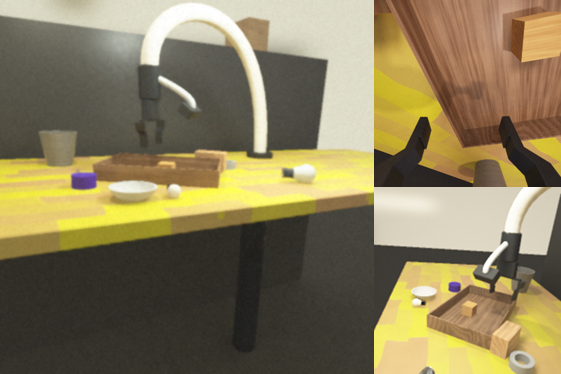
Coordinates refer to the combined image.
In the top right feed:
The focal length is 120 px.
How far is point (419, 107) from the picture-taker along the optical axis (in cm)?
19.0

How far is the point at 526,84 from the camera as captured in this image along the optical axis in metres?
0.157

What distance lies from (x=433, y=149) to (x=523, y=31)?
278 mm

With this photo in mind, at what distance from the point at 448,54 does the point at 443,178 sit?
1.814ft

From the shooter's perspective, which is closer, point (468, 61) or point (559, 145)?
point (468, 61)

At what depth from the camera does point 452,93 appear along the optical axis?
16.9 centimetres

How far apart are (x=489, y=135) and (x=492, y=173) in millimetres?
128

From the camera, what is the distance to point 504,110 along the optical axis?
0.611 feet

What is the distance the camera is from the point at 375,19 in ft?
0.390

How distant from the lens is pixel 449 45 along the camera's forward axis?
0.129 m

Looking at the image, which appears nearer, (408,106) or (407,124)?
(408,106)

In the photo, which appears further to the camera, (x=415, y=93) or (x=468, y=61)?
(x=415, y=93)

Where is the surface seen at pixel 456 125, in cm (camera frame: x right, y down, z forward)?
(-1.6, 4.7, 17.1)

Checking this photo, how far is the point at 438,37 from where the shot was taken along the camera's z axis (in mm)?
125

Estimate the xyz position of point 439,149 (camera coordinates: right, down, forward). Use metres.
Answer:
(-0.064, 0.128, 0.265)

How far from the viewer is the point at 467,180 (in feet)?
1.229

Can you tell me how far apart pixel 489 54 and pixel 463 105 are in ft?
0.285
